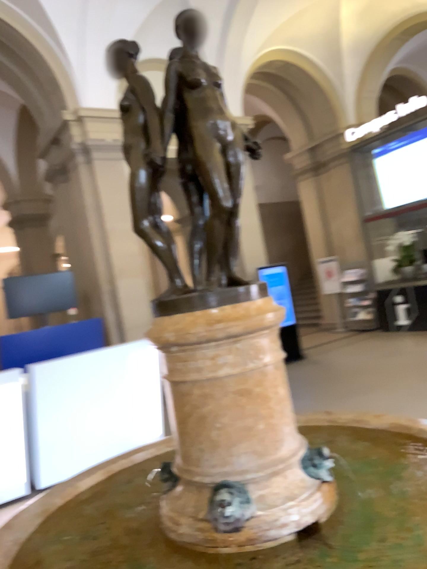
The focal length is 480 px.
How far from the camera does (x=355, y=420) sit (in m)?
2.40

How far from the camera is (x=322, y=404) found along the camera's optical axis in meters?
2.75

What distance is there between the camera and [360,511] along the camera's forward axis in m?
1.70

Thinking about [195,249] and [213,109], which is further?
[195,249]

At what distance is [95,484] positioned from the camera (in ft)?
7.35

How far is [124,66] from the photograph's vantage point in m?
1.77

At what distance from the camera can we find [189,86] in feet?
5.35

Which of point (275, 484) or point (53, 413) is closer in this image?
point (275, 484)

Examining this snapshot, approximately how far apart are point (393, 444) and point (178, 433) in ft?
3.73

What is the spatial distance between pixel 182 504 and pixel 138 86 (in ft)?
4.81

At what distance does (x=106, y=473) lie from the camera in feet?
7.63

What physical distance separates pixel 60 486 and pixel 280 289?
1.35 metres

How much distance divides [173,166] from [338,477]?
1401 mm

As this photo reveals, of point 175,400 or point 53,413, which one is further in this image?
point 53,413

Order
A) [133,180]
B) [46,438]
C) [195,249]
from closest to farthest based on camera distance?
[133,180] < [195,249] < [46,438]

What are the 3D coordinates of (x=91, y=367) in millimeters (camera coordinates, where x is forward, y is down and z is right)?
(4793, 840, -1232)

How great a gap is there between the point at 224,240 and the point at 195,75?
1.86 feet

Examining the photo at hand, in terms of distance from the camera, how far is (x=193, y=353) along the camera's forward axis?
1.58 meters

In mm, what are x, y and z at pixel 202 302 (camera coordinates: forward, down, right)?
(1614, 65, -40)

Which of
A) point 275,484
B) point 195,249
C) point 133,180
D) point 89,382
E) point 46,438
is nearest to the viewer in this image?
point 275,484

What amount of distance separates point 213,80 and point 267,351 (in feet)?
3.12

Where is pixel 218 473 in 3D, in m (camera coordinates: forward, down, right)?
(1.59, 0.63, 0.01)

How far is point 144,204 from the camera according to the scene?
5.65 ft
